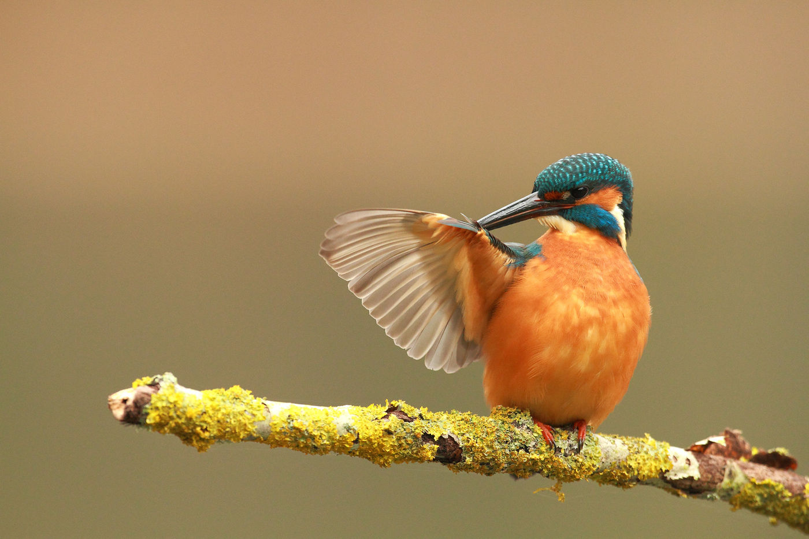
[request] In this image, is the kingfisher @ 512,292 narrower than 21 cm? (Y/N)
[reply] Y.
